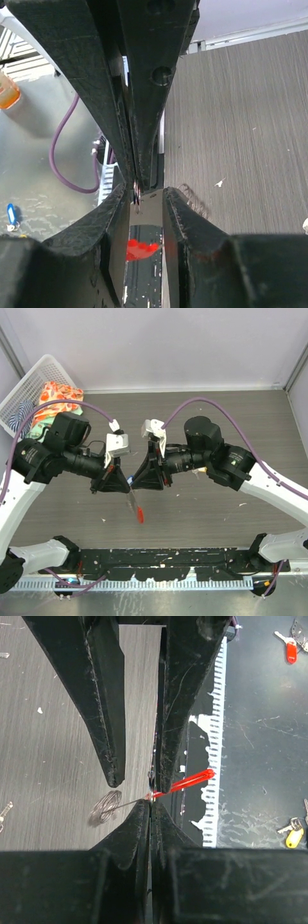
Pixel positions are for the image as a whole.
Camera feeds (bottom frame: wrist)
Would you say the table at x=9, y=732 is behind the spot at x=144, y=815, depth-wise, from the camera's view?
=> yes
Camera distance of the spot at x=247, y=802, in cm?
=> 51.0 centimetres
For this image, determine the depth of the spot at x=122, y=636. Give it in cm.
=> 49.5 centimetres
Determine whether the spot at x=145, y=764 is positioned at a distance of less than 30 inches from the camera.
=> yes
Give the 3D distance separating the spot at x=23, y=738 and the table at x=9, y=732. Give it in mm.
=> 21 millimetres
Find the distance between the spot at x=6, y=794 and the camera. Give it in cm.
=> 41.1 centimetres
